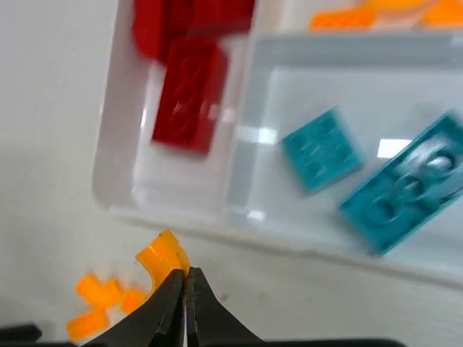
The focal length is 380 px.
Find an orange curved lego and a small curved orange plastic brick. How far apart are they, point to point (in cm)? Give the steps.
Orange curved lego: at (451, 12), depth ≈ 17.4 cm
Small curved orange plastic brick: at (356, 19), depth ≈ 18.9 cm
Gap in the image plane ≈ 3.8 cm
Depth gap = 18.9 − 17.4 = 1.5 cm
Distance = √(gap in the image plane² + depth gap²) = √(3.8² + 1.5²) = 4.1 cm
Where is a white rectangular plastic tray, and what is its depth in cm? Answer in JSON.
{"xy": [392, 82], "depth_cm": 19.0}
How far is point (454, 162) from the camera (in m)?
0.161
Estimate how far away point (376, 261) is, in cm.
19.7
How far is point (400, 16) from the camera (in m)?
0.186
